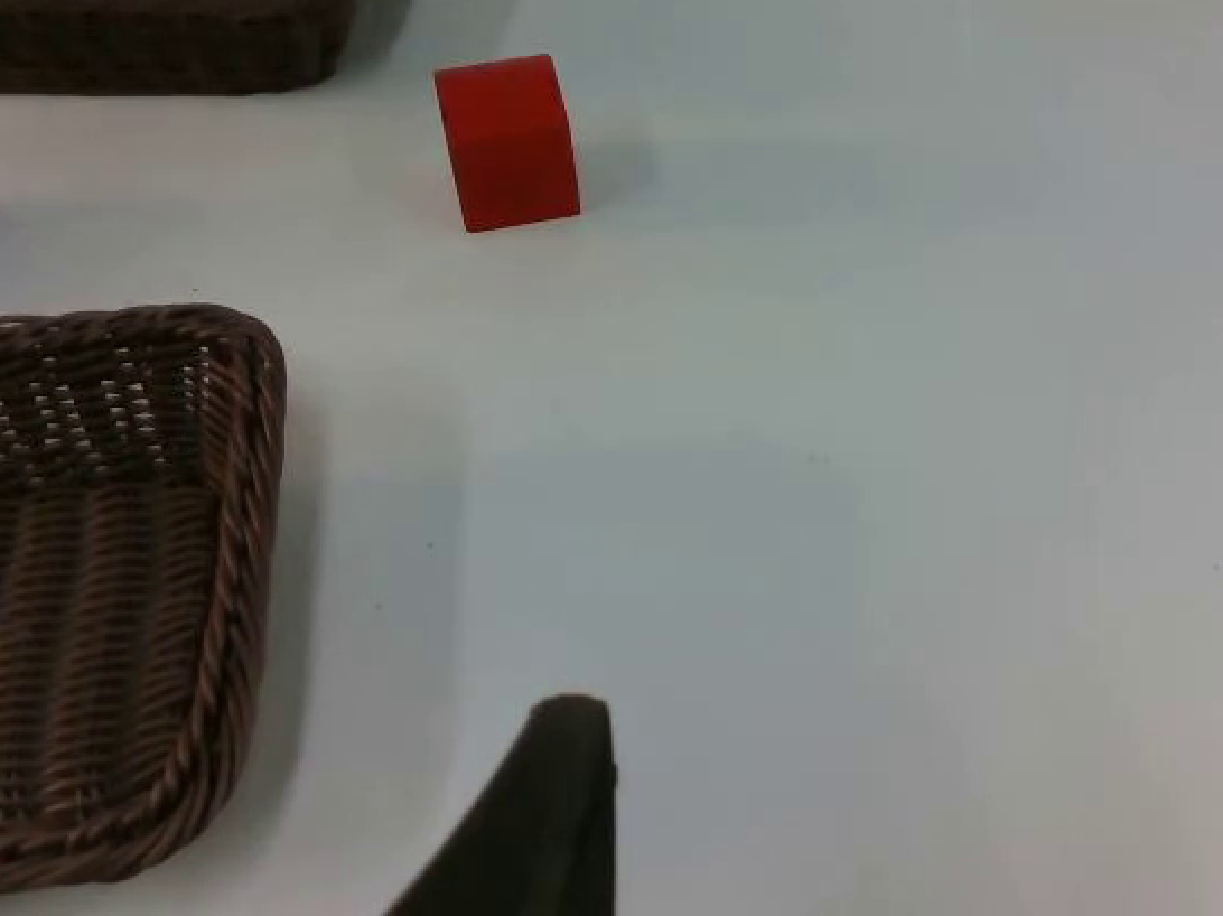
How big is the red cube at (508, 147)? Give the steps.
Real size ≈ 6.4 cm
Edge pixels: (494, 63), (522, 222)
Size in the image = √((522 − 494)² + (222 − 63)²) = 161 px
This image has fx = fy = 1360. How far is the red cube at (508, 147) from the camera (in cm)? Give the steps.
Depth = focal length × real size / size in the image = 1360 × 6.4 / 161 = 54.1 cm
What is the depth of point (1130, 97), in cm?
60.6
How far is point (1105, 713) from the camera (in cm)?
41.5
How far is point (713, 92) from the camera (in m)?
0.62
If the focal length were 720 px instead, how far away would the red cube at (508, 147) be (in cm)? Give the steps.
Depth = focal length × real size / size in the image = 720 × 6.4 / 161 = 28.6 cm
